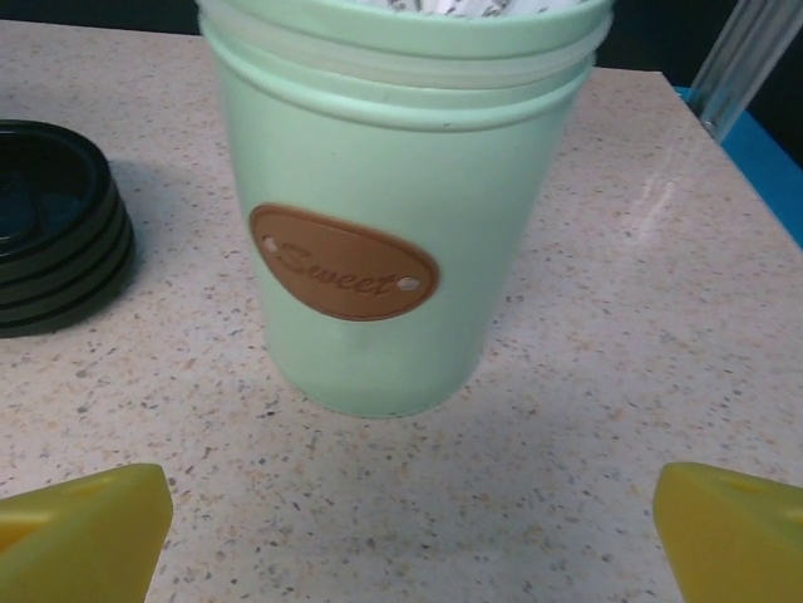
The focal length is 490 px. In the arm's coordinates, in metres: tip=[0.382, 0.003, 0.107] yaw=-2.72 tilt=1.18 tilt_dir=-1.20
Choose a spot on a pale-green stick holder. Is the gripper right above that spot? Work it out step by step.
Pale-green stick holder: at (389, 239)
Spot straight below the gripper: (379, 595)
Error right in the image ~ -0.006 m, after correcting for the viewing angle (in raw pixels, the point is right of the landing spot)
Error up in the image ~ 0.062 m
Image right, in the arm's axes = (cos(yaw), sin(yaw)) = (cos(-2.72), sin(-2.72)) = (-0.912, -0.409)
Image up, in the arm's axes = (-sin(yaw), cos(yaw)) = (0.409, -0.912)
Move = error right * image right + error up * image up = -0.006 * (-0.912, -0.409) + 0.062 * (0.409, -0.912) = (0.031, -0.054) m
Goal = tip + move = (0.382, 0.003) + (0.031, -0.054) = (0.413, -0.051) m
Length of the move = sqrt(0.031**2 + (-0.054)**2) = 0.062 m
Lined up (within 0.02 m)? 0.062 >= 0.02, so no
